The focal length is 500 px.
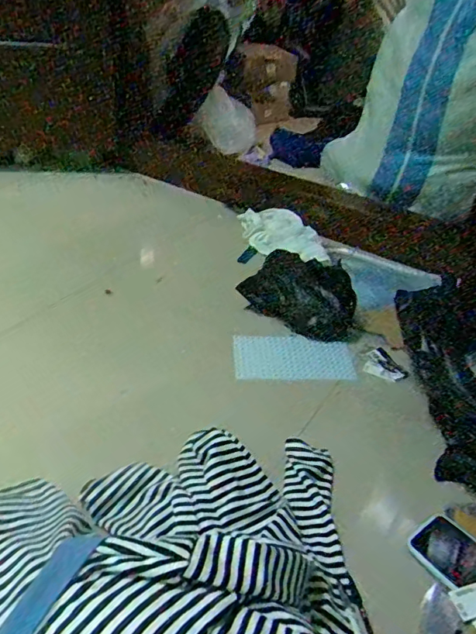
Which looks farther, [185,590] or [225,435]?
[225,435]

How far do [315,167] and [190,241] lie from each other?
399 mm

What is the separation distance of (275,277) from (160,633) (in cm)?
74.0

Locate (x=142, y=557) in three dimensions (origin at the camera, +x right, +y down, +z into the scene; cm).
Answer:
(-9.0, 22.6, 46.6)

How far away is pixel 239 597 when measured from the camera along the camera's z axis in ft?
1.519

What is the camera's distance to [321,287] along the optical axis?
38.69 inches

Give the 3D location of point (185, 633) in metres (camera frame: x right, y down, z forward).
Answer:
(-0.045, 0.274, 0.428)

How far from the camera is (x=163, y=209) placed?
1.364 m

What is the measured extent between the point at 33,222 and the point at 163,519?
0.949 meters

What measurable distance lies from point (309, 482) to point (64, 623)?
391 mm

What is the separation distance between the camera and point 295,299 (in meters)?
1.030

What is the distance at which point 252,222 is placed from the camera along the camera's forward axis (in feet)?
4.356

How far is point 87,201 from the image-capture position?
4.433ft

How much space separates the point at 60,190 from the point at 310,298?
814 mm

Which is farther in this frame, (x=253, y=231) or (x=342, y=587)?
(x=253, y=231)

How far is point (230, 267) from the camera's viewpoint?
1.288 m

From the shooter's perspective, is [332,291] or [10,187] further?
[10,187]

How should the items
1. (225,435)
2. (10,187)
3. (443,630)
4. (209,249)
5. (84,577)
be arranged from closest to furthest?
(84,577) < (443,630) < (225,435) < (209,249) < (10,187)

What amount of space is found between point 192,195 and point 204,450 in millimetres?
884

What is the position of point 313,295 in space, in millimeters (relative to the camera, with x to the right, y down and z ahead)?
(153, -43, 1005)

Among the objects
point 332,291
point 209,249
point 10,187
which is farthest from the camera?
point 10,187

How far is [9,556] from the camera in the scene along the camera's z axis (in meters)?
0.498

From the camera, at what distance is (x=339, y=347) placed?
37.89 inches
